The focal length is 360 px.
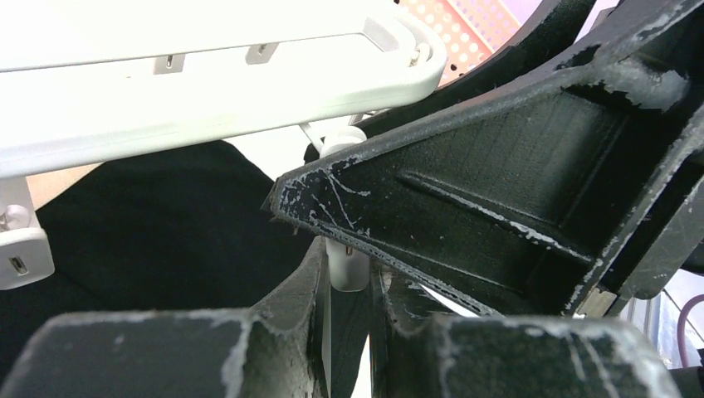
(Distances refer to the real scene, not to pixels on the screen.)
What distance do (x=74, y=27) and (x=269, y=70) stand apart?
0.065 m

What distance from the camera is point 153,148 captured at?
0.293ft

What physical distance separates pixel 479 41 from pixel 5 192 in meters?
0.410

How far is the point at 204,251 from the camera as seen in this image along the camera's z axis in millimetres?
190

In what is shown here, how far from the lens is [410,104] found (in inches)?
5.18

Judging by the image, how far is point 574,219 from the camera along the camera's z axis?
0.282 feet

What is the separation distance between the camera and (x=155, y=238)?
0.588ft

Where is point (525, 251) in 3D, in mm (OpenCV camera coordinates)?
(44, 14, 94)

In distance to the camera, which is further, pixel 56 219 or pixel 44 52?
pixel 56 219

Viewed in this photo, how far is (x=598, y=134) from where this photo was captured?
8.1 centimetres

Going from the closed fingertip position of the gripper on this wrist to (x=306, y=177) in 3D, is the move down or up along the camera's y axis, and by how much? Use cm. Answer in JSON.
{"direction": "up", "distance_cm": 2.5}

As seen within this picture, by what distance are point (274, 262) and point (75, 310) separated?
0.093 metres

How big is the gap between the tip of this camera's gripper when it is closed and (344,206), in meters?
0.057

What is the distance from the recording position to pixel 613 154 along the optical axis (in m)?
0.081

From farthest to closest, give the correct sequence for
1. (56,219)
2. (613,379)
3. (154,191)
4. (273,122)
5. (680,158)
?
(154,191), (56,219), (273,122), (680,158), (613,379)

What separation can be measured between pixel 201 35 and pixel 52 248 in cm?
11.4

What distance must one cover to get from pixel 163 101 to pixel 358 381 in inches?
7.18

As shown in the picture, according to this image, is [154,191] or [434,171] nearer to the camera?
[434,171]

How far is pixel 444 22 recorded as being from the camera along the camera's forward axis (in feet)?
1.321

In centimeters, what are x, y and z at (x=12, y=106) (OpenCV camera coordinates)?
(-7.4, -2.0, 7.6)

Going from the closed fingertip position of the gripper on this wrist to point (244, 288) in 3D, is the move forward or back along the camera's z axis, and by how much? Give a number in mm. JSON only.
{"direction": "forward", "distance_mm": 43}

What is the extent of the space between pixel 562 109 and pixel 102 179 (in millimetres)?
200

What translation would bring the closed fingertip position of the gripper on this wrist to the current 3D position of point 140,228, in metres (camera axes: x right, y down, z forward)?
(-0.106, -0.004, 0.028)

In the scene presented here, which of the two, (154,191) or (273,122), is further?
(154,191)

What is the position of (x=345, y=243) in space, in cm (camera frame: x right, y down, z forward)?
(-0.3, 1.1, 9.5)

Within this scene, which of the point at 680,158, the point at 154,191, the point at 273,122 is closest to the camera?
the point at 680,158

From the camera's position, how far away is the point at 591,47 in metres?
0.074
